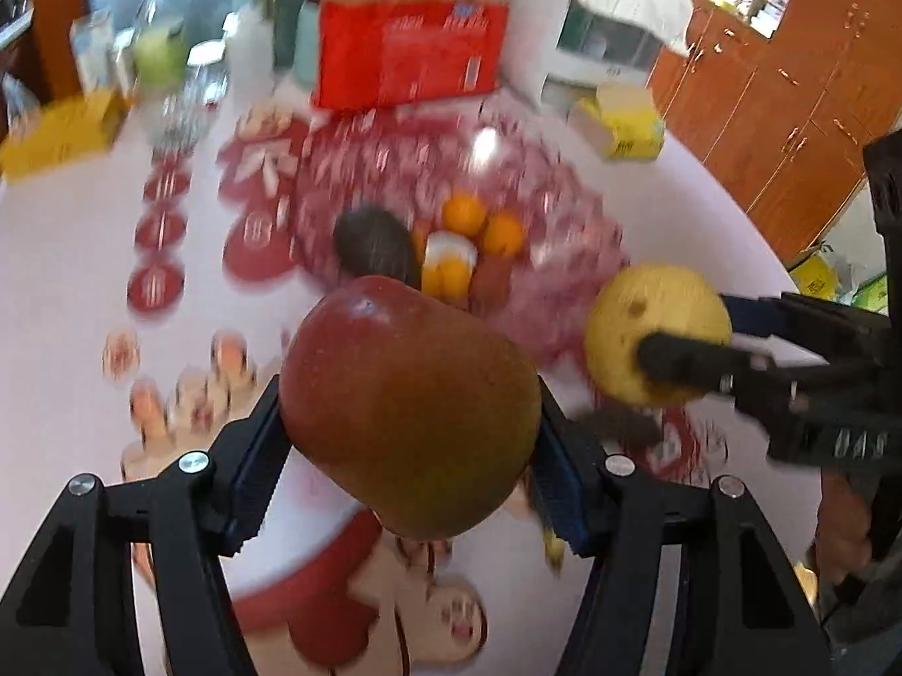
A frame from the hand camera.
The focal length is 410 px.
Q1. Give me the width of the orange near (464, 213), please.
A1. 1.5 inches.

Q2. For this image, determine the depth of the orange near (464, 213).
A2. 14.0 inches.

